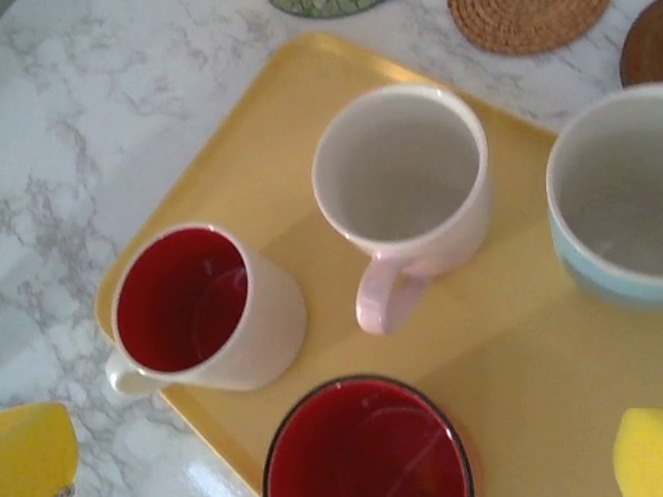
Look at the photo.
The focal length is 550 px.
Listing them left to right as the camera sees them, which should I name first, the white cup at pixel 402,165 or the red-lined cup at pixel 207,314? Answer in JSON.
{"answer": "the red-lined cup"}
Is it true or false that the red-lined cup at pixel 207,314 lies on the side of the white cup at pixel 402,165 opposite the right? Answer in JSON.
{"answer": "true"}
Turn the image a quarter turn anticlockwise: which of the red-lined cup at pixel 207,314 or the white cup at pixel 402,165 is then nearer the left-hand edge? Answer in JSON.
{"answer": "the white cup"}
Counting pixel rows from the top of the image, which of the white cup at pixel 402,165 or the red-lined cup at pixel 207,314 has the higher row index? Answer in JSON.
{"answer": "the red-lined cup"}
